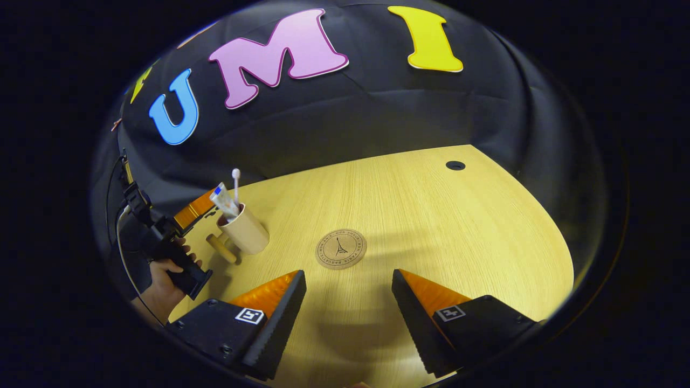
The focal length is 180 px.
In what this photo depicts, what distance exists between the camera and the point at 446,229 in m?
0.257

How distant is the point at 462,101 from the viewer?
349 millimetres

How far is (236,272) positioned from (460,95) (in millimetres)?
780

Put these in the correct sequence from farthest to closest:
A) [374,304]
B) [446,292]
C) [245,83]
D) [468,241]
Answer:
[245,83] → [468,241] → [374,304] → [446,292]

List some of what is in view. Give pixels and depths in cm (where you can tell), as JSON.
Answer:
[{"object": "round cork coaster", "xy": [340, 249], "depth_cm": 28.9}, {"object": "toothbrush", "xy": [235, 186]}, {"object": "light wooden desktop", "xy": [458, 231], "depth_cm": 24.2}, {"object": "cup", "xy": [245, 231], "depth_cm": 29.8}]

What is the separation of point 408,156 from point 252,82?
527mm

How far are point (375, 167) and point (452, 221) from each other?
0.297 metres

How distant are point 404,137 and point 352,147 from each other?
6.56 inches

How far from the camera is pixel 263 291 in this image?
0.101m

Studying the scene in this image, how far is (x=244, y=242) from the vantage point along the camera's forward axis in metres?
0.303

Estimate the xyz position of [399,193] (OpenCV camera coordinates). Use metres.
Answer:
(0.121, -0.014, 0.374)

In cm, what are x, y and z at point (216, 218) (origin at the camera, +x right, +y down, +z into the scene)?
(-47.3, 8.2, 50.6)

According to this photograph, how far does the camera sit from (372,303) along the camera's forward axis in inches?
7.62

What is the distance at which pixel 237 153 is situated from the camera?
0.511 meters

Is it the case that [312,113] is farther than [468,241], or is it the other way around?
[312,113]

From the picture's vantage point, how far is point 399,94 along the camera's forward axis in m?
0.369

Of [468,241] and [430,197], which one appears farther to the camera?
[430,197]

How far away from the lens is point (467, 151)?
43.5cm
